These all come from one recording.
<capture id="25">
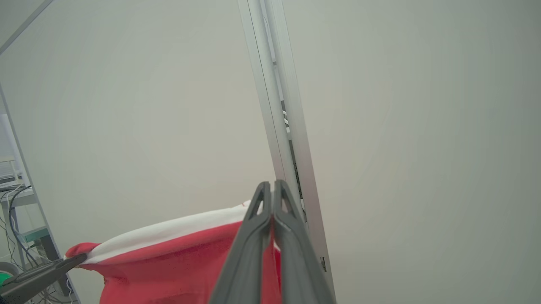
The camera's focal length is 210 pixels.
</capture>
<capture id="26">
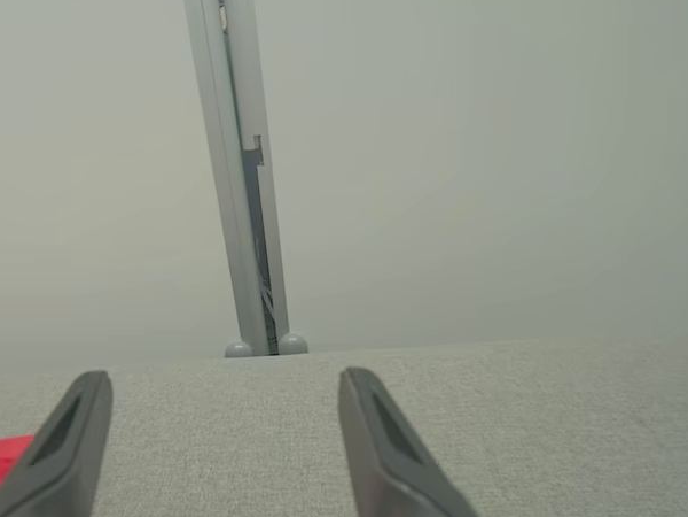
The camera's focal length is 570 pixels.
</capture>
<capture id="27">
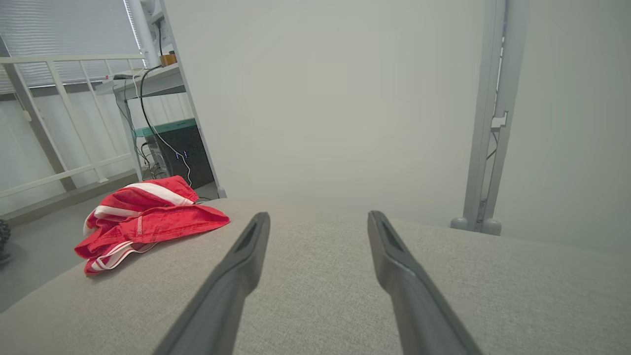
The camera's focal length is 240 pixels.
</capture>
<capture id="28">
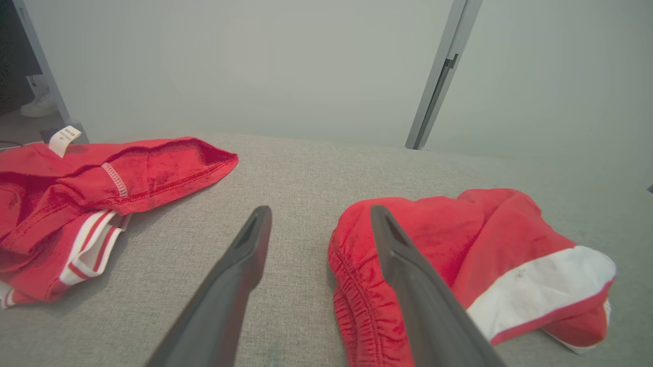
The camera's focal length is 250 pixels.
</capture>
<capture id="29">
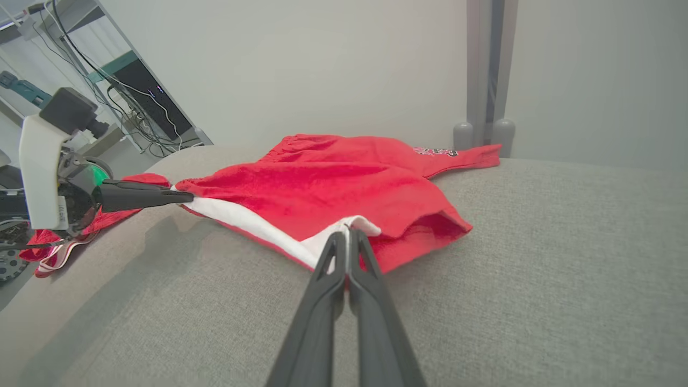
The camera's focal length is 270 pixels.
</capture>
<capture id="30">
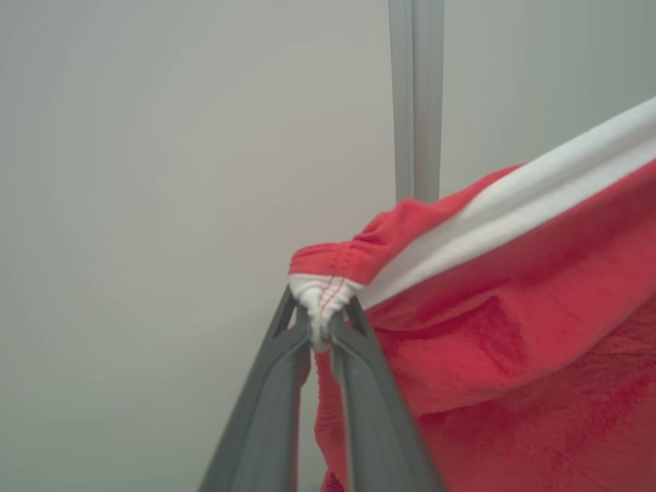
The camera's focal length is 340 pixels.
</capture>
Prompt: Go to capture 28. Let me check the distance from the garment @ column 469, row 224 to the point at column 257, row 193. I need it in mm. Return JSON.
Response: {"estimate_mm": 209}

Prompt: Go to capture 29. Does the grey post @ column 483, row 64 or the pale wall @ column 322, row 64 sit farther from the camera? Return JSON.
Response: {"estimate": "pale wall"}

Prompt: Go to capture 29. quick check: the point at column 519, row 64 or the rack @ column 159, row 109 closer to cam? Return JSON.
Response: {"estimate": "point at column 519, row 64"}

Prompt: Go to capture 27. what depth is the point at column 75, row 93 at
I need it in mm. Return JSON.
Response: {"estimate_mm": 2075}

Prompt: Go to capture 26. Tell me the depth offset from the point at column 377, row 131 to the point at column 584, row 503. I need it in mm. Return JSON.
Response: {"estimate_mm": -381}

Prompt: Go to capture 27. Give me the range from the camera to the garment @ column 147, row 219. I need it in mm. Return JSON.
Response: {"estimate_mm": 418}

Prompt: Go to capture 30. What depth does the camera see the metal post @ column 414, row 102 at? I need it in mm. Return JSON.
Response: {"estimate_mm": 333}

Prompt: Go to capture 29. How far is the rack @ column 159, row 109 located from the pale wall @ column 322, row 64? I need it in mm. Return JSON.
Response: {"estimate_mm": 1585}

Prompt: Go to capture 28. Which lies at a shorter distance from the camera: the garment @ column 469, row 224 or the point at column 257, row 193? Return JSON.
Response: {"estimate": "garment @ column 469, row 224"}

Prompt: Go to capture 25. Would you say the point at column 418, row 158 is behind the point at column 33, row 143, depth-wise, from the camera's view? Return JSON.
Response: {"estimate": false}

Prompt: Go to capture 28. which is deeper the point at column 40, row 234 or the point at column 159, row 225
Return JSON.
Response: {"estimate": "point at column 159, row 225"}

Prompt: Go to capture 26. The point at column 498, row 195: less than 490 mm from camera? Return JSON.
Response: {"estimate": false}

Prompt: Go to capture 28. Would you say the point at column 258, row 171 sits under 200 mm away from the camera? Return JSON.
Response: {"estimate": false}

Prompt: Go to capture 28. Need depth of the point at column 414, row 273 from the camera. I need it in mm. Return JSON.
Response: {"estimate_mm": 71}

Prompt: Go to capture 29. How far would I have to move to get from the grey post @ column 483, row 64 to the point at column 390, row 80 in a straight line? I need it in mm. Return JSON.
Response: {"estimate_mm": 164}

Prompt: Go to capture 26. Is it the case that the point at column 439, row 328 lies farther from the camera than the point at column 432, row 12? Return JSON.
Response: {"estimate": true}

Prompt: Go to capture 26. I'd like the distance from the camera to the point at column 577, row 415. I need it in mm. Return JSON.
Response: {"estimate_mm": 360}

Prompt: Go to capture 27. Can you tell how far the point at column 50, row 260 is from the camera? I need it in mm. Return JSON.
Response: {"estimate_mm": 1350}

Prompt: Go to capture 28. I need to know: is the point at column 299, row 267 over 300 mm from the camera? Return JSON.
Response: {"estimate": false}

